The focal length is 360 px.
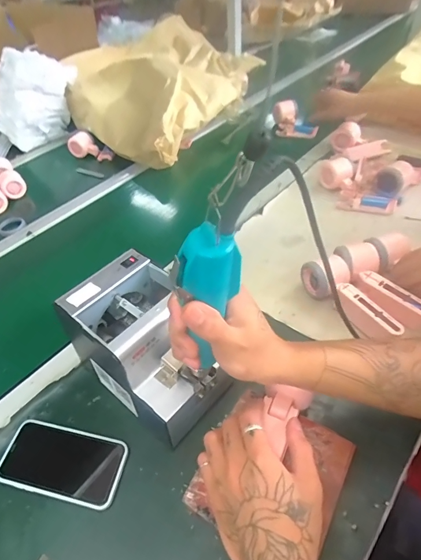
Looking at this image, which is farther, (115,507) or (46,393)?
(46,393)

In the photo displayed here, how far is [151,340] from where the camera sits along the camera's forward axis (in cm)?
39.1

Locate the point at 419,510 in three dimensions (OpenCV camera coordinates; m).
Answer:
(0.297, 0.330, 0.539)

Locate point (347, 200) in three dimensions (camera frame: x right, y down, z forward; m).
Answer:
(0.281, -0.165, 0.781)

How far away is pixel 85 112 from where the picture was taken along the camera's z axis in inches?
41.05

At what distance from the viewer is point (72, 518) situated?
0.385 metres

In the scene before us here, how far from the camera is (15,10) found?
5.348 feet

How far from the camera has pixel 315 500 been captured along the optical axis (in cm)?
32.0

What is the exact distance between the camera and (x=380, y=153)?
918mm

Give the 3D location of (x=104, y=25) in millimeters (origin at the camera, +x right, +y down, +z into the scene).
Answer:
(-627, -1504, 2128)

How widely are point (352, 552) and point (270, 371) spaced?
0.207 meters

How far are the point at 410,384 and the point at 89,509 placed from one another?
0.358m

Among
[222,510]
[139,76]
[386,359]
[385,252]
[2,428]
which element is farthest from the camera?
[139,76]

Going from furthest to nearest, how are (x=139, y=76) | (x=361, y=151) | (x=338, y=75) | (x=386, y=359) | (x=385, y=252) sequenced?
(x=338, y=75), (x=139, y=76), (x=361, y=151), (x=385, y=252), (x=386, y=359)

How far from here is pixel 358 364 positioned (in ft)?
1.162

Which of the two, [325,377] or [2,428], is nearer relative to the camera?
[325,377]

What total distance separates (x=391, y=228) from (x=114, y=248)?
0.927m

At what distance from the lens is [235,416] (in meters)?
0.368

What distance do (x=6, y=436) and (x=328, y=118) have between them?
1.008 meters

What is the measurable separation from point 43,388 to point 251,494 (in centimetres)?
32.0

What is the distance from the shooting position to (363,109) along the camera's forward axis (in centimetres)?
91.2

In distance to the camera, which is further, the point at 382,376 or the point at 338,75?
the point at 338,75

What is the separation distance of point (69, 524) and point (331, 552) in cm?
27.4
